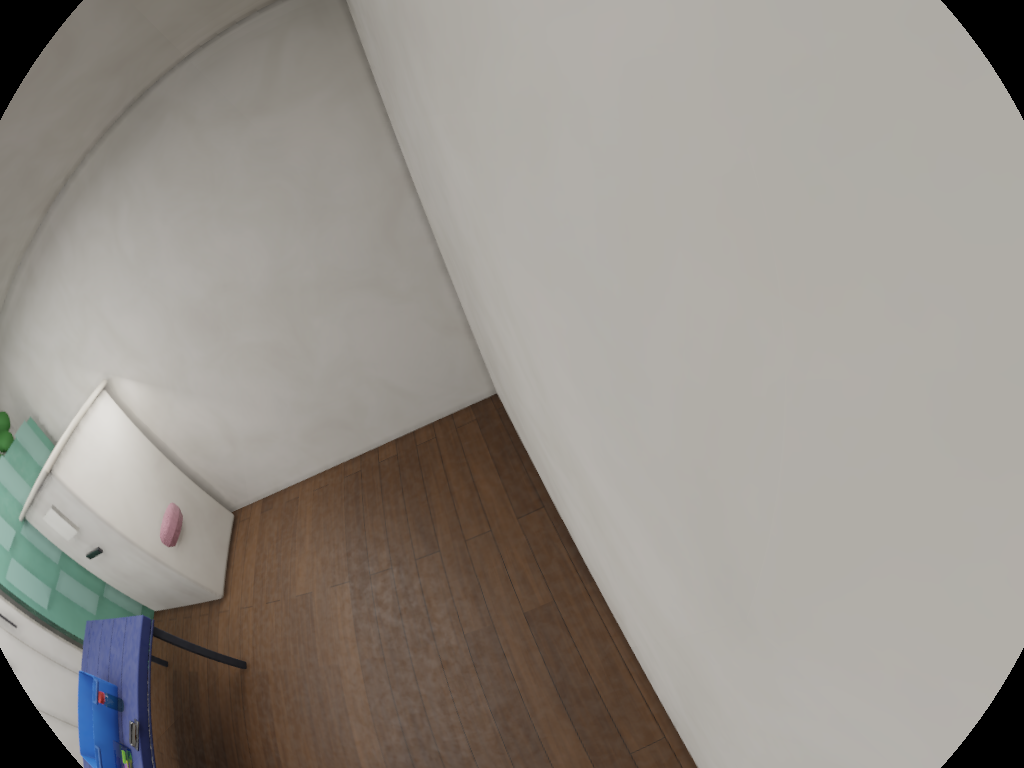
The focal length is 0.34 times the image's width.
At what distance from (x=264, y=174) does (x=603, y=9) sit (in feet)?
5.656

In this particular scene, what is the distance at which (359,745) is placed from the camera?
0.820m

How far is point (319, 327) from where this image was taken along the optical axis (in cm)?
161.0

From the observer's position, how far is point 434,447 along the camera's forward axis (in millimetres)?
2067

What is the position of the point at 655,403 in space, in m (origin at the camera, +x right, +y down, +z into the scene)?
(0.086, 0.012, 0.197)

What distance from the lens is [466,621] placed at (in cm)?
125.6

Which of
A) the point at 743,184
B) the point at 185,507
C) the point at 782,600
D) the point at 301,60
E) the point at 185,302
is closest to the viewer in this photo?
the point at 743,184

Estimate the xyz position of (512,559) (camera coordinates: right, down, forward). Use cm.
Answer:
(0.2, 79.4, 143.5)

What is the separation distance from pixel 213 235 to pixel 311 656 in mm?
2147

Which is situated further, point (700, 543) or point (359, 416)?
point (359, 416)

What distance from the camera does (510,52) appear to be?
0.138 metres

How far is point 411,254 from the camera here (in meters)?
1.577

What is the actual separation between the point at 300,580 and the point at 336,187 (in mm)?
2102

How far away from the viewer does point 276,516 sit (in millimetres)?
1937

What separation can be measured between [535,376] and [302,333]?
1.551 meters

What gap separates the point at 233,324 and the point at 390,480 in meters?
1.284

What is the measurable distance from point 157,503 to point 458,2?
8.913 feet

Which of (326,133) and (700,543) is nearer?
(700,543)

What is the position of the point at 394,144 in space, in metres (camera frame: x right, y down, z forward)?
(-0.525, -1.071, 1.234)

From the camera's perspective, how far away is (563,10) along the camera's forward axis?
8.3cm

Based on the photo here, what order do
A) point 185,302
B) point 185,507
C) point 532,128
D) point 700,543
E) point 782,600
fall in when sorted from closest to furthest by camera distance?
point 782,600, point 532,128, point 700,543, point 185,302, point 185,507

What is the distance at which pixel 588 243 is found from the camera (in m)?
0.189

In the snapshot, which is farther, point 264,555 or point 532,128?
point 264,555
